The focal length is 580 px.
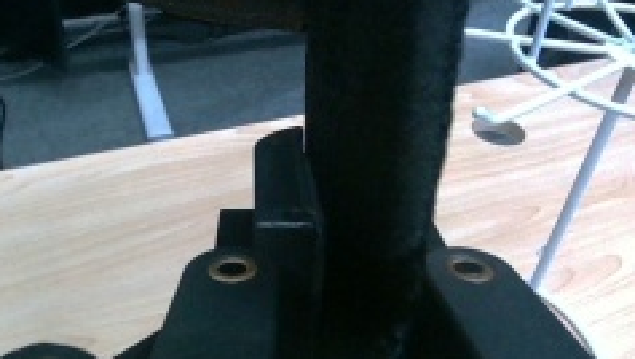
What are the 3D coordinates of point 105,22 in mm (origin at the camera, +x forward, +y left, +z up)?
(1895, 720, 532)

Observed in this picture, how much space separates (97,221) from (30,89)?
55.01 inches

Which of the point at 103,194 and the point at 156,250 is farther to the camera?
the point at 103,194

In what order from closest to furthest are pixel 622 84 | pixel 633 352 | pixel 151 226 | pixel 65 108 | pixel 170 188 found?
pixel 622 84
pixel 633 352
pixel 151 226
pixel 170 188
pixel 65 108

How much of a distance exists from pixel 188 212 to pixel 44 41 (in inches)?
47.74

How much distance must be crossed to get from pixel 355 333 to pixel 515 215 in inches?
16.63

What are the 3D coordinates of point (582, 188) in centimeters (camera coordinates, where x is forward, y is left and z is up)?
(28.2, -12.2, -0.4)

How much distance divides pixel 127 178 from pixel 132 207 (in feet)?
0.12

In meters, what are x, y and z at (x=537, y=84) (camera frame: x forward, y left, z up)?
(0.640, -0.232, 0.102)

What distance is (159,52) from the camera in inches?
72.95

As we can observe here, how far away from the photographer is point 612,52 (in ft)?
0.78

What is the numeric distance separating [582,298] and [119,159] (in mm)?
367

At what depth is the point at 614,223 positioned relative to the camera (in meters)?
0.47

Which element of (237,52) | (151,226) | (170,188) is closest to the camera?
(151,226)

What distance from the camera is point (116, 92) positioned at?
1635 millimetres

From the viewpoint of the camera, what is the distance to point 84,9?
1.89 metres

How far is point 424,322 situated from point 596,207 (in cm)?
45.4

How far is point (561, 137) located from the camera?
0.56 metres

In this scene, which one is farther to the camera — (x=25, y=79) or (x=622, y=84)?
(x=25, y=79)

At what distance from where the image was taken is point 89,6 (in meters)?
1.89

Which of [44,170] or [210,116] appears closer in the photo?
[44,170]

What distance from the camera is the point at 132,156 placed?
490mm

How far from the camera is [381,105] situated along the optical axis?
0.06 meters
